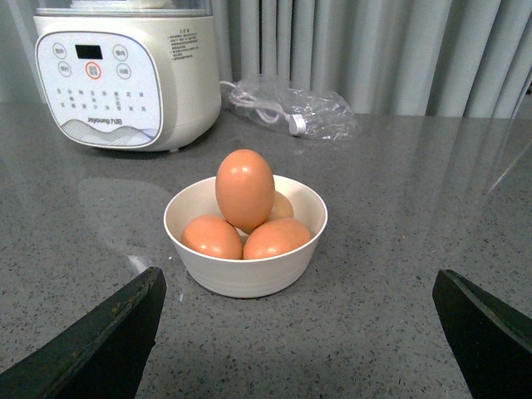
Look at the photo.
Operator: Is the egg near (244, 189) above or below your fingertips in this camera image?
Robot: above
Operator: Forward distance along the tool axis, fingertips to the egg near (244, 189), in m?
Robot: 0.123 metres
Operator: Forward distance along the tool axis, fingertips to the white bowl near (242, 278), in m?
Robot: 0.080 metres
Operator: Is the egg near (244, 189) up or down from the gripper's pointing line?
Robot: down
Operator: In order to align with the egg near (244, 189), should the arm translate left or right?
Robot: left
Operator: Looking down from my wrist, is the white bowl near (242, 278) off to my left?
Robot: yep
